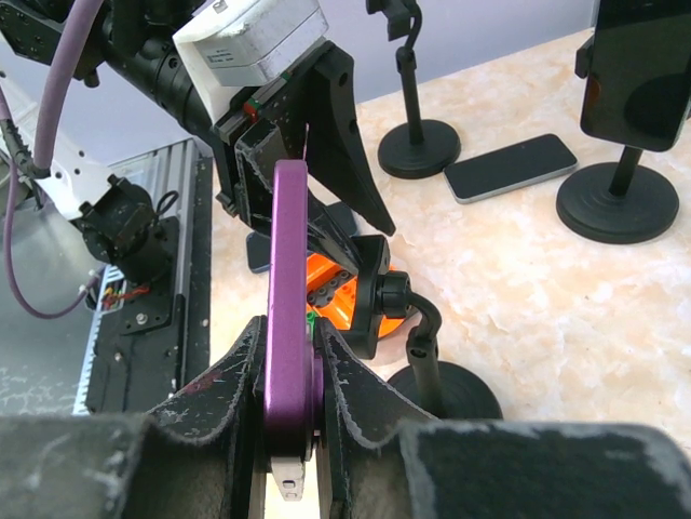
(1) Judge whether the spot at pixel (271, 43) lies more than 4 inches away from the camera. Return a boolean.
Solution: true
(2) Of the spot at pixel (622, 160) and the spot at pixel (358, 58), which has the smaller depth?
Solution: the spot at pixel (622, 160)
(3) Is it the case that the spot at pixel (622, 338) lies farther from the camera than the spot at pixel (474, 255)? Return a boolean.
Solution: false
(4) Camera distance of the spot at pixel (364, 344) in inches?
Solution: around 10.2 inches
(5) The spot at pixel (364, 344) and the spot at pixel (622, 338): distance in inches?
Solution: around 11.8 inches
(6) Need depth of the spot at pixel (109, 253) from the camera. Measure in inches.
Solution: around 21.0 inches
